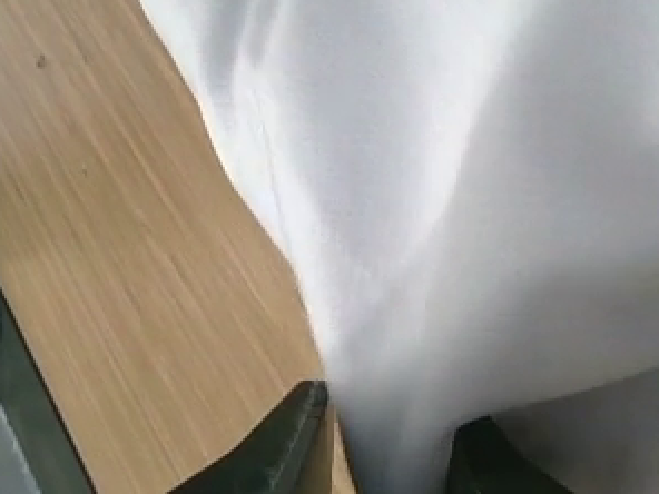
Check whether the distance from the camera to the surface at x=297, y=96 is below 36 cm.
yes
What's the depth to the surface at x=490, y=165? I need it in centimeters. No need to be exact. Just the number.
11
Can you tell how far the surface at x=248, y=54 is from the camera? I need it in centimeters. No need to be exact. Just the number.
17
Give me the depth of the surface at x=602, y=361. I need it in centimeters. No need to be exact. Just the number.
11
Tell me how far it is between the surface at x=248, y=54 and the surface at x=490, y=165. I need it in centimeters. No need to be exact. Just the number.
7
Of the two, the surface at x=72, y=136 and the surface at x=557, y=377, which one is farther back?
surface at x=72, y=136
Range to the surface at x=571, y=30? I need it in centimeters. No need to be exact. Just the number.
11
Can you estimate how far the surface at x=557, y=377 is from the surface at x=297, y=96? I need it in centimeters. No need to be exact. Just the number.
6
